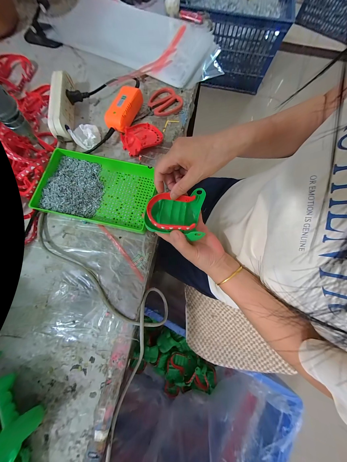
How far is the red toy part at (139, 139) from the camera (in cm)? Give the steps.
Edge pixels: (122, 147), (158, 128)
Real size ≈ 10.0 cm
Apparent size = √((158 - 122)² + (147 - 128)²) = 41 px
Focal length ≈ 150 px
Distance = focal length · real size / apparent size = 150 · 10.0 / 41 = 36.6 cm
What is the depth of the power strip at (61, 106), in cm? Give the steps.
Edge pixels: (61, 70), (60, 139)
Real size ≈ 17.1 cm
Apparent size = √((61 - 60)² + (139 - 70)²) = 69 px
Distance = focal length · real size / apparent size = 150 · 17.1 / 69 = 37.2 cm
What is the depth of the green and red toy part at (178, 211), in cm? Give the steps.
Edge pixels: (144, 214), (199, 214)
Real size ≈ 9.5 cm
Apparent size = 199 - 144 = 55 px
Distance = focal length · real size / apparent size = 150 · 9.5 / 55 = 25.9 cm
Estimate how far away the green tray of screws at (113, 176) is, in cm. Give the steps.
Edge pixels: (41, 177), (148, 201)
Real size ≈ 24.5 cm
Apparent size = √((148 - 41)² + (201 - 177)²) = 110 px
Distance = focal length · real size / apparent size = 150 · 24.5 / 110 = 33.4 cm
